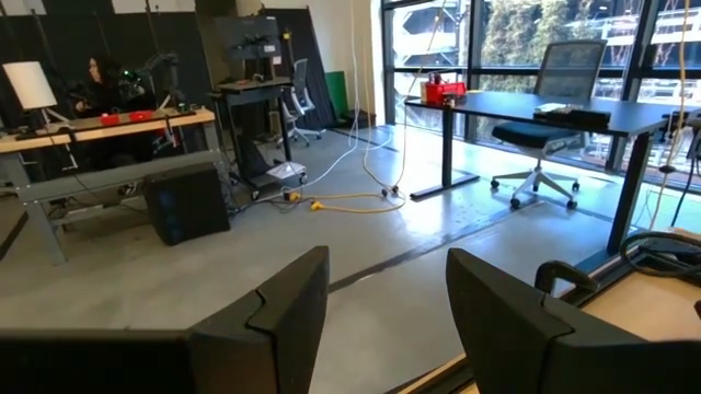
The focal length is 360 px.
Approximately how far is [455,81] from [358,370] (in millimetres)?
2024

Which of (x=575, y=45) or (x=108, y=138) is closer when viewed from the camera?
(x=108, y=138)

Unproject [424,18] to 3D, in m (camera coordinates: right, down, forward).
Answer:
(0.887, -2.293, 4.425)

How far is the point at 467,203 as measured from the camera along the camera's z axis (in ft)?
9.385

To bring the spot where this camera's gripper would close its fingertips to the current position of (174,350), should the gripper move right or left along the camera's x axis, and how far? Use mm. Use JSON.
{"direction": "left", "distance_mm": 28}

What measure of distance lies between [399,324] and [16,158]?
242.4 centimetres

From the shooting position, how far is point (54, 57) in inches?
141.26

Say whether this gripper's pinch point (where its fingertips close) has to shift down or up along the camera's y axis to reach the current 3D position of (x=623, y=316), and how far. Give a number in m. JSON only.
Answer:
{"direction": "down", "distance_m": 0.137}

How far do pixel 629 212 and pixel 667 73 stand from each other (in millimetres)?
1596

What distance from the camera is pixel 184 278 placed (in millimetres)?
2138

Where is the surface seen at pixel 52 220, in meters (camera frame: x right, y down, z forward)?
(-2.026, 0.134, 2.353)

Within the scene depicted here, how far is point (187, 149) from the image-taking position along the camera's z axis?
8.925 feet

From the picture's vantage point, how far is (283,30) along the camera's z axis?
293.9 cm

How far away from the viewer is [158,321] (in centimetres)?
180.3

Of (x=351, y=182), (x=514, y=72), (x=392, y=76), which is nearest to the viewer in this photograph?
(x=351, y=182)

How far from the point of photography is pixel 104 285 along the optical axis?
2125 mm

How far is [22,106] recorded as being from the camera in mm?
2057

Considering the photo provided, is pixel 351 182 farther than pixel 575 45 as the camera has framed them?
Yes

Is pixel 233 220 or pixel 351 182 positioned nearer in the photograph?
pixel 233 220

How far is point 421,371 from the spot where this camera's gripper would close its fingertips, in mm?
1475

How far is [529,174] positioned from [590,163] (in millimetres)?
815

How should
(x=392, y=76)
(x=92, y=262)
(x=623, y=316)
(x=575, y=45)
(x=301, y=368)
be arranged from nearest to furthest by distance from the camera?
(x=301, y=368), (x=623, y=316), (x=92, y=262), (x=575, y=45), (x=392, y=76)

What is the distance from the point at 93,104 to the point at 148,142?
598mm

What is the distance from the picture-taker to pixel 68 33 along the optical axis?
11.839 ft

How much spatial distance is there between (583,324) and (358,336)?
165.5 centimetres

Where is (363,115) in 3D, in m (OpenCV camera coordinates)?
(0.141, -1.289, 5.372)

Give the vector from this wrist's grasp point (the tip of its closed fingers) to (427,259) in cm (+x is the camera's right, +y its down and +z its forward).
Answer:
(43.7, 34.0, 203.6)
